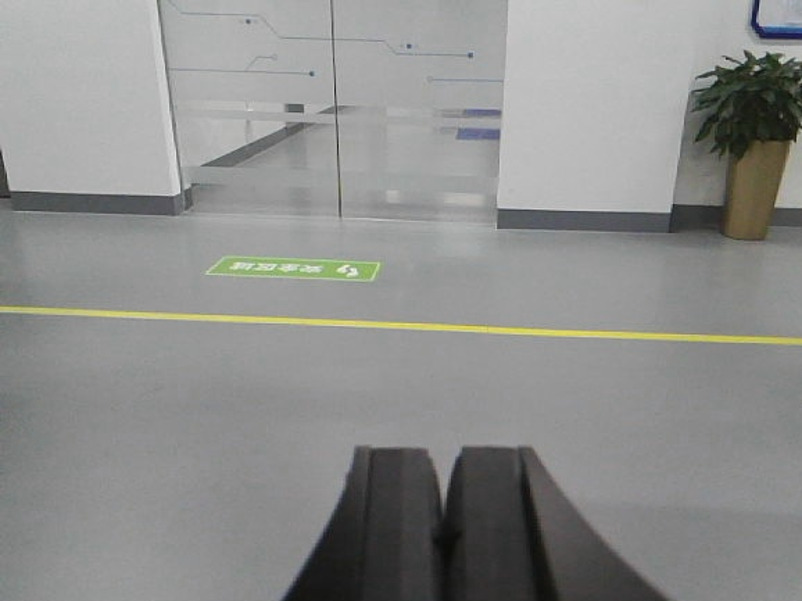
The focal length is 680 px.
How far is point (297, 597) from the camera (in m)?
0.094
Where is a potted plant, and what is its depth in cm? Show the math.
Location: (766, 100)
Endpoints: (723, 230), (775, 55)
Size in pixels = sqrt((775 - 723)^2 + (230 - 55)^2) = 183 px
True size ≈ 91.1 cm
Depth = focal length * true size / size in pixels = 680 * 91.1 / 183 = 338.5 cm
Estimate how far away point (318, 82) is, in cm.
371.7
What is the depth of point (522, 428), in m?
1.881
